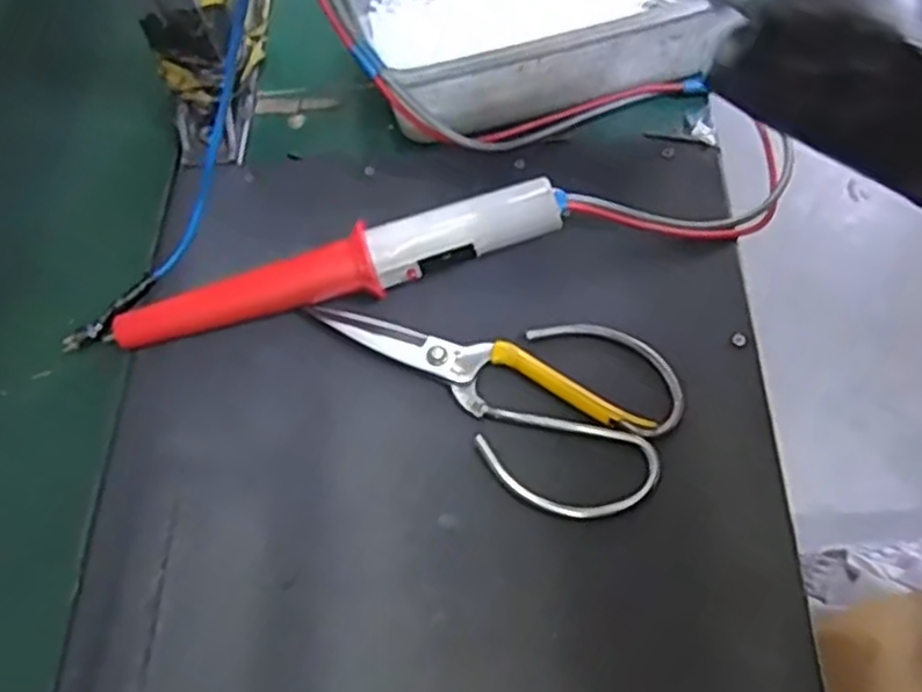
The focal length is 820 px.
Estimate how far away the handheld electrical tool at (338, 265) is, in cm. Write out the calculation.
Opposite edges: (131, 348), (556, 187)
True span parallel to the image plane: about 24.8 cm
Span in the image = sqrt((556 - 131)^2 + (348 - 187)^2) = 454 px
Distance from the camera = focal length * true span / span in the image = 820 * 24.8 / 454 = 44.8 cm
